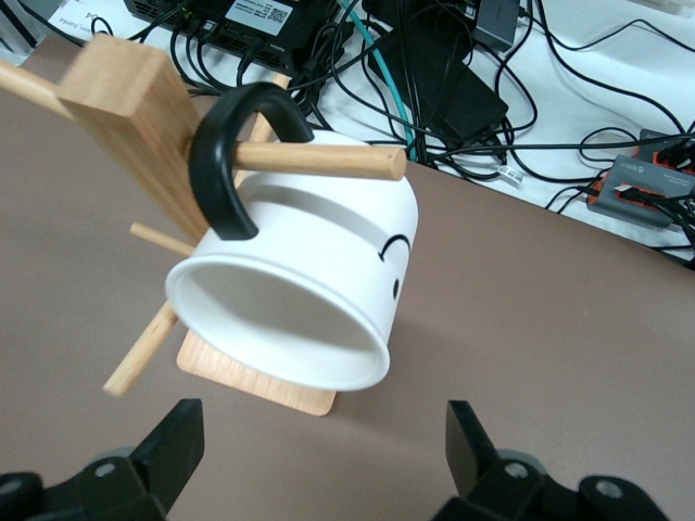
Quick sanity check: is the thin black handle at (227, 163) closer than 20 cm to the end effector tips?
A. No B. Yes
B
